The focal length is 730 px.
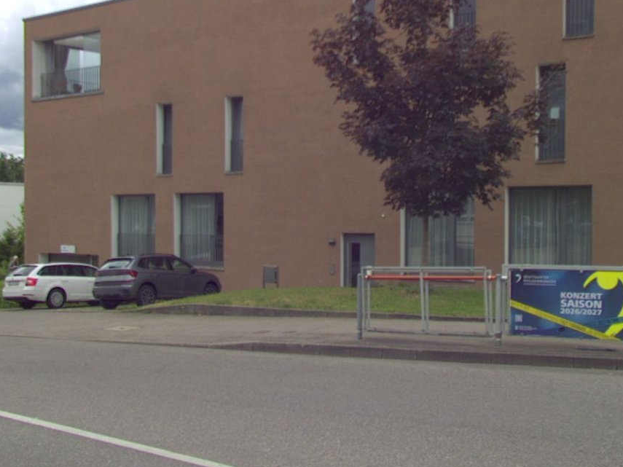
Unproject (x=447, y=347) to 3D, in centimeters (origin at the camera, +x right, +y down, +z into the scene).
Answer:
(180, 148, 983)

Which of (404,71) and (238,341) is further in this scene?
(404,71)

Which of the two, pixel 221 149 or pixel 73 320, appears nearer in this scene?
pixel 73 320

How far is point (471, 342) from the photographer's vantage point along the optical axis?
9.91 metres

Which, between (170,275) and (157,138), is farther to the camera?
(157,138)

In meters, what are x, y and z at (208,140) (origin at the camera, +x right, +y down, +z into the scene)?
(-3.61, -3.15, 25.29)

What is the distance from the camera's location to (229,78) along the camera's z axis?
976 inches

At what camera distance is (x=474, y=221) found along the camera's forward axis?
69.5ft

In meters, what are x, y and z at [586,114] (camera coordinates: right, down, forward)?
(7.17, -3.03, 19.32)

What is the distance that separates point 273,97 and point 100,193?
8444 mm

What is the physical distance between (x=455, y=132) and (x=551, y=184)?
21.7 feet

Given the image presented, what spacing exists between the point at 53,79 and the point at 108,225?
281 inches

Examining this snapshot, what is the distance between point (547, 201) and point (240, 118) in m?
10.6

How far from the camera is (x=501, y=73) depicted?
16.0m

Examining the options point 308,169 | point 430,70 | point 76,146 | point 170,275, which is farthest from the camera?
point 76,146

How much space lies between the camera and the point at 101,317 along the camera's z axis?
17.2 meters

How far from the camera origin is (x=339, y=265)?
75.3 ft

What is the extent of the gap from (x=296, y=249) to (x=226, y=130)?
16.1 ft

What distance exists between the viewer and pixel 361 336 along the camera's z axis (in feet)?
35.1

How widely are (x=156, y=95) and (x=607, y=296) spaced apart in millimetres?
20135

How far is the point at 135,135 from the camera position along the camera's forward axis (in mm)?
26812

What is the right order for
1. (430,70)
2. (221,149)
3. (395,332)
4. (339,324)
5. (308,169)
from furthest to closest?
(221,149), (308,169), (430,70), (339,324), (395,332)

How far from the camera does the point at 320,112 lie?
23118mm
